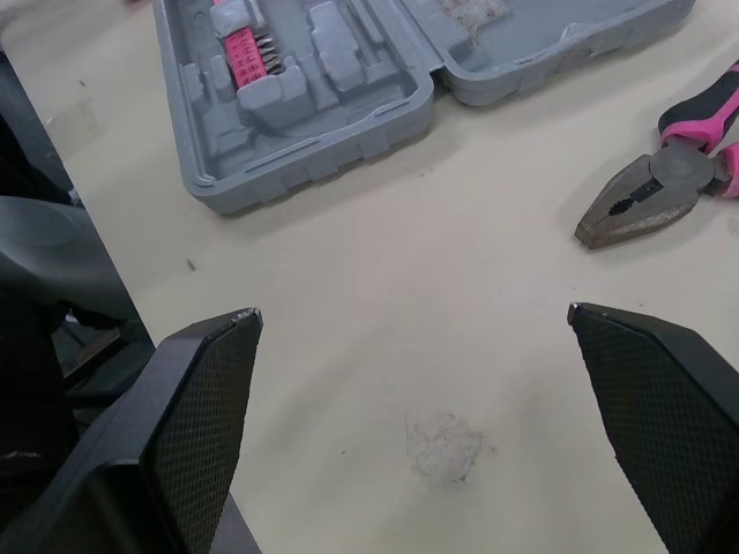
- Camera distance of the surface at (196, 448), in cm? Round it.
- Estimated at 7 cm.
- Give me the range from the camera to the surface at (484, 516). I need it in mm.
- 142 mm or so.
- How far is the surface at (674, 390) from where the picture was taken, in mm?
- The camera is 67 mm from the surface at (674, 390).
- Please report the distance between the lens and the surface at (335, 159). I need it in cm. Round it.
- Maybe 20 cm.
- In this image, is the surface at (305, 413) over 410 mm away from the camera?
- no
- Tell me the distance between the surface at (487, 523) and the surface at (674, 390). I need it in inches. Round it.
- Roughly 4 in.
